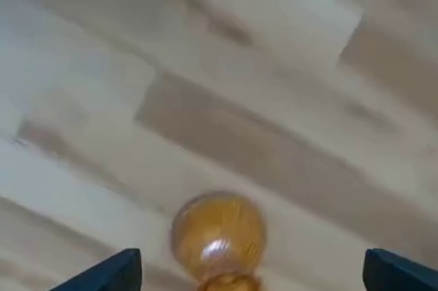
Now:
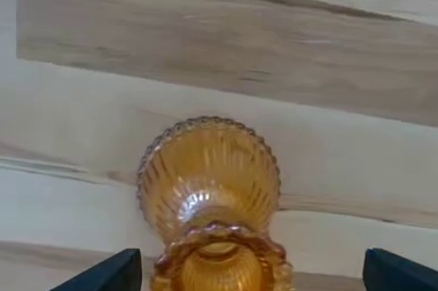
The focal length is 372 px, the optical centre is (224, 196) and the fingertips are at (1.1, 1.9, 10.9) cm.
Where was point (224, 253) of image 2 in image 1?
[229, 282]
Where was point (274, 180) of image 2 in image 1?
[263, 244]
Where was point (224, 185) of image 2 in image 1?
[236, 241]
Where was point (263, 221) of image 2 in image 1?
[250, 270]
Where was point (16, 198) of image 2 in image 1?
[90, 203]
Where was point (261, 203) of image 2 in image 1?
[253, 257]
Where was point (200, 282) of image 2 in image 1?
out of view
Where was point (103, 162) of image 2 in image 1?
[158, 199]
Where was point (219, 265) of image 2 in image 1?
[226, 288]
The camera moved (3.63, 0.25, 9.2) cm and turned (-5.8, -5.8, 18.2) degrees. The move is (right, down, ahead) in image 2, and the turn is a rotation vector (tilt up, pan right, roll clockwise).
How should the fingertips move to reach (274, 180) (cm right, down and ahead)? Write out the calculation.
Match in image 1: (263, 244)
Lens distortion: small
Without the rotation = (263, 244) rotated by (5.8, 5.8, -18.2) degrees = (308, 186)
Disparity in x = 308 − 274 = 34 px
Pixels from centre = 308 − 224 = 84 px
Depth = (focal length × move right − pixels from centre × move ahead) / disparity = (372 × 3.63 − 84 × 9.2) / 34 = (1350.36 − 772.8) / 34 = 577.56 / 34 = 17.0 cm
Right of the camera = (x − centre x) × depth / focal length = (274 − 224) × 17.0 / 372 = 2.3 cm
Down from the camera = (y − centre y) × depth / focal length = (180 − 196) × 17.0 / 372 = -0.7 cm
From the fingertips = (right, down, depth) − fingertips = (2.3, -0.7, 17.0) − (1.1, 1.9, 10.9) = (1.2, -2.6, 6.1) cm
Would the fingertips close on that exact spot? no
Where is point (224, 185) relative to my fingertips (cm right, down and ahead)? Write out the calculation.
Match in image 1: (236, 241)
Lens distortion: small
Without the rotation = (236, 241) rotated by (5.8, 5.8, -18.2) degrees = (281, 192)
Disparity in x = 281 − 224 = 57 px
Pixels from centre = 281 − 224 = 57 px
Depth = (focal length × move right − pixels from centre × move ahead) / disparity = (372 × 3.63 − 57 × 9.2) / 57 = (1350.36 − 524.4) / 57 = 825.96 / 57 = 14.5 cm
Right of the camera = (x − centre x) × depth / focal length = (224 − 224) × 14.5 / 372 = 0.0 cm
Down from the camera = (y − centre y) × depth / focal length = (185 − 196) × 14.5 / 372 = -0.4 cm
From the fingertips = (right, down, depth) − fingertips = (0.0, -0.4, 14.5) − (1.1, 1.9, 10.9) = (-1.1, -2.3, 3.6) cm
Would the fingertips close on that exact spot? no
